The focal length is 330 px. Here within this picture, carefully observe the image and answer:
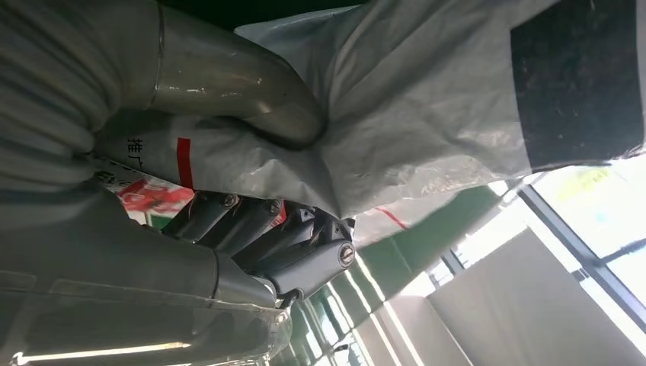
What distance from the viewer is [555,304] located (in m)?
2.434

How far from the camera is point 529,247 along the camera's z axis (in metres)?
2.585

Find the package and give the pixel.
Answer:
[427,100]

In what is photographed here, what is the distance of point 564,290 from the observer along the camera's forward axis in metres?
2.384

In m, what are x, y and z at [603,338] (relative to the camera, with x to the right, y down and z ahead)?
(1.905, 1.020, 2.199)

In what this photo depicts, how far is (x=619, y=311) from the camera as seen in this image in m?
2.440

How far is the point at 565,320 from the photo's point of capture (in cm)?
238.1

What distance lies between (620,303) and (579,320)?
43.0 centimetres

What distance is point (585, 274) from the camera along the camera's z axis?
2574mm

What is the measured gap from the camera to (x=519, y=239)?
2.644m

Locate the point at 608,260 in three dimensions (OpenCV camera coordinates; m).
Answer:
(2.194, 0.560, 2.487)

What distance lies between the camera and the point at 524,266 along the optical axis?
2614mm
